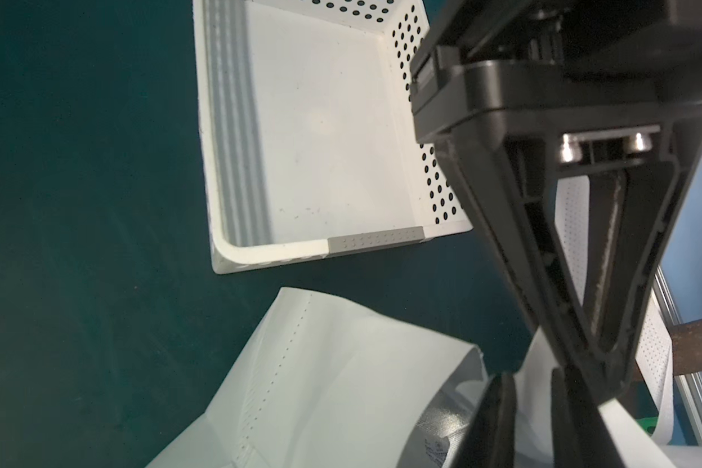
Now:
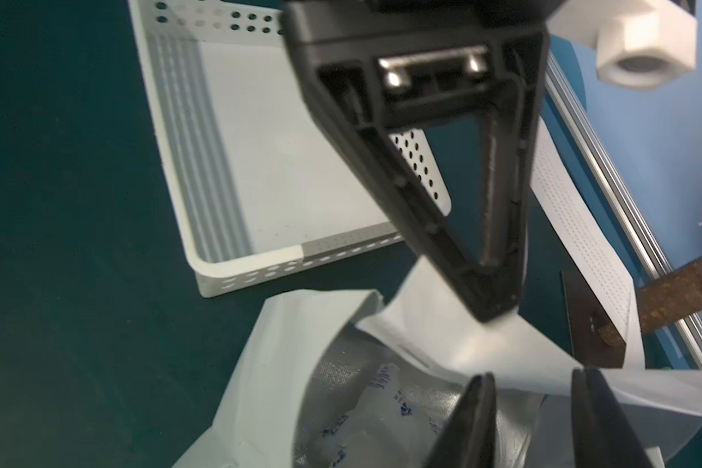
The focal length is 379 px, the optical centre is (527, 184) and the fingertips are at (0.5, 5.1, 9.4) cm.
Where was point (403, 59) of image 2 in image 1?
[585, 135]
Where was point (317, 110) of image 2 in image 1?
[481, 172]
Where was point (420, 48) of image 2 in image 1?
[602, 125]
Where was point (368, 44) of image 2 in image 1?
[554, 116]
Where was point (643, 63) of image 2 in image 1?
out of view
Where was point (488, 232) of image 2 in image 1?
[599, 307]
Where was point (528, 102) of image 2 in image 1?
[679, 184]
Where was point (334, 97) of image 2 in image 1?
[512, 167]
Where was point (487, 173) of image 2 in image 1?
[605, 241]
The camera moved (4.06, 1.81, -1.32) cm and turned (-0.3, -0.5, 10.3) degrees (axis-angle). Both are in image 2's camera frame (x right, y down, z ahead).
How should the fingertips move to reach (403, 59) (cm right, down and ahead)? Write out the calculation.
In image 1: (585, 135)
Lens distortion: small
Corrected for the turn = (585, 135) rotated by (0.3, 0.5, -10.3) degrees = (579, 123)
Disparity in x = 579 − 403 = 176 px
Pixels from centre = 579 − 527 = 52 px
Depth = (focal length × move right − pixels from centre × move ahead) ÷ disparity = (379 × 4.06 − 52 × (-1.32)) ÷ 176 = (1538.74 − (-68.64)) ÷ 176 = 1607.38 ÷ 176 = 9.1 cm
Right of the camera ≈ -3.0 cm
Down from the camera ≈ -2.8 cm
Offset = (right, down, depth) − fingertips = (-3.0, -2.8, 9.1) − (0.5, 5.1, 9.4) = (-3.5, -7.9, -0.3) cm
Would the fingertips close on that exact spot? no
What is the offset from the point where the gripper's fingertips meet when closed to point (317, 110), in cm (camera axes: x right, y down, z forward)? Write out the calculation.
In image 1: (481, 172)
Lens distortion: small
Corrected for the turn = (481, 172) rotated by (0.3, 0.5, -10.3) degrees = (483, 178)
Disparity in x = 483 − 317 = 166 px
Pixels from centre = 483 − 527 = -44 px
Depth = (focal length × move right − pixels from centre × move ahead) ÷ disparity = (379 × 4.06 − (-44) × (-1.32)) ÷ 166 = (1538.74 − 58.08) ÷ 166 = 1480.66 ÷ 166 = 8.9 cm
Right of the camera = (x − centre x) × depth ÷ focal length = (317 − 527) × 8.9 ÷ 379 = -4.9 cm
Down from the camera = (y − centre y) × depth ÷ focal length = (110 − 184) × 8.9 ÷ 379 = -1.7 cm
Offset = (right, down, depth) − fingertips = (-4.9, -1.7, 8.9) − (0.5, 5.1, 9.4) = (-5.4, -6.8, -0.5) cm
Would the fingertips close on that exact spot? no
